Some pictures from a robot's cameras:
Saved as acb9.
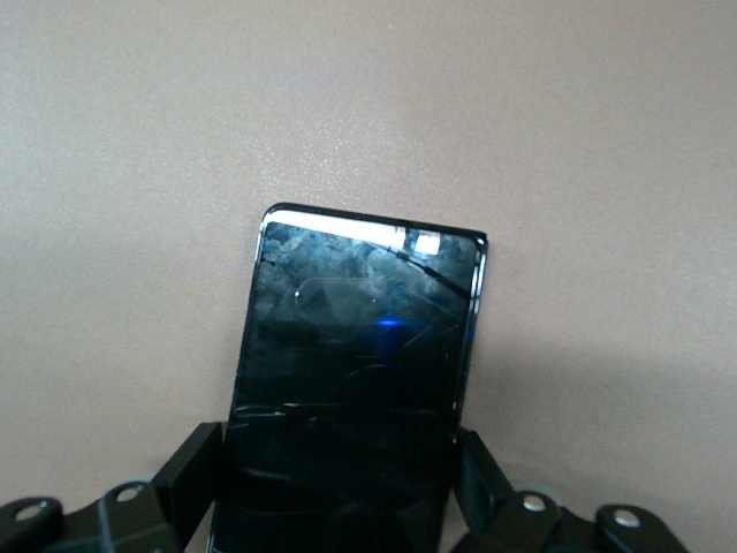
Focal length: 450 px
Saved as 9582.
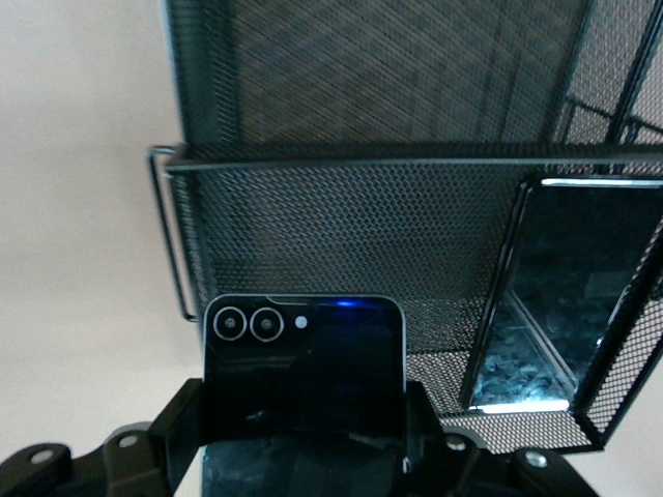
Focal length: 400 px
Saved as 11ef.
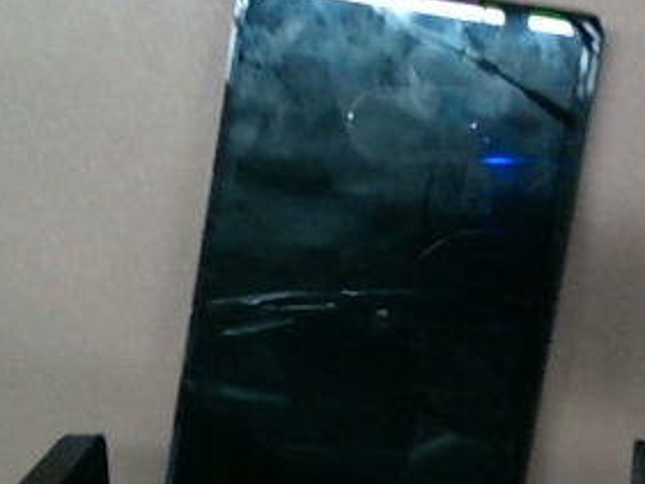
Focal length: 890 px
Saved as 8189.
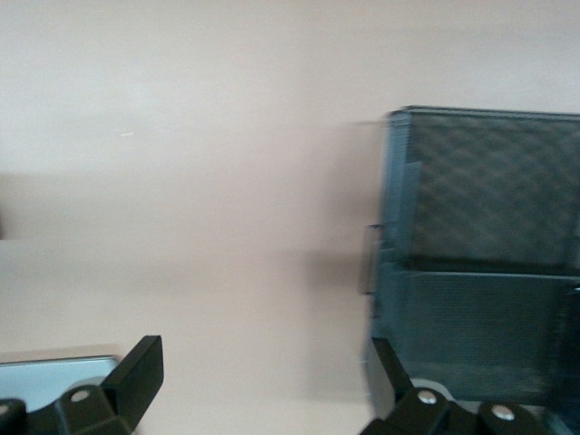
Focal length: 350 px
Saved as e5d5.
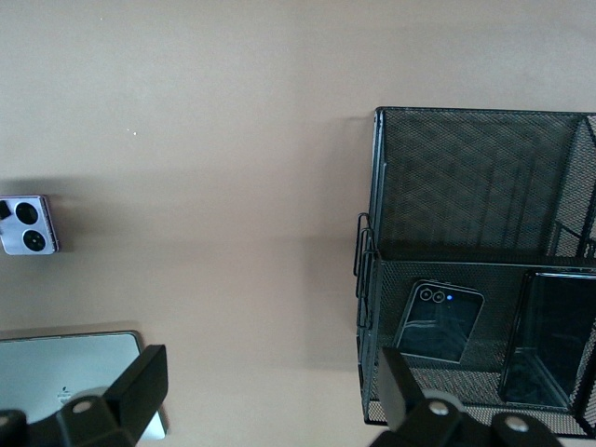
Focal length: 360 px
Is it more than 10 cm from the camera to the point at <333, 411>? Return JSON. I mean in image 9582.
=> {"estimate": true}
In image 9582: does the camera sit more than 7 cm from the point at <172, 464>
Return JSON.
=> {"estimate": true}
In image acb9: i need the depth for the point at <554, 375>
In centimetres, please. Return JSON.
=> {"estimate_cm": 14.6}
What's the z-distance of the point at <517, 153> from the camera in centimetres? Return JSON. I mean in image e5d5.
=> {"estimate_cm": 44.0}
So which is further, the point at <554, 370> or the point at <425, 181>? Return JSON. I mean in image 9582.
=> {"estimate": "point at <554, 370>"}
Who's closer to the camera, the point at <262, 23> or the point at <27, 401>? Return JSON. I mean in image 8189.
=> {"estimate": "point at <262, 23>"}
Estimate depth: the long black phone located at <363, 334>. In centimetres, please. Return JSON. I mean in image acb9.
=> {"estimate_cm": 13.8}
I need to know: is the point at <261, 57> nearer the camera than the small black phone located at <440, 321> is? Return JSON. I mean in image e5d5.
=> {"estimate": false}
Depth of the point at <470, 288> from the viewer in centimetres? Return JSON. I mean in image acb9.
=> {"estimate_cm": 13.7}
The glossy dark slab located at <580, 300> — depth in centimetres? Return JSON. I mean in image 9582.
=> {"estimate_cm": 21.9}
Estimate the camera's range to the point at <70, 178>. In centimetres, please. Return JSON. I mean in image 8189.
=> {"estimate_cm": 43.2}
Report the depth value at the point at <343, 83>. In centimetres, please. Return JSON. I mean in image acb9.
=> {"estimate_cm": 15.2}
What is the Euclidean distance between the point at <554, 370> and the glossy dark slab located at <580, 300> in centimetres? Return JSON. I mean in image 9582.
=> {"estimate_cm": 5.8}
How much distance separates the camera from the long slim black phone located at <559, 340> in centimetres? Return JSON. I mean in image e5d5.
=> {"estimate_cm": 36.9}
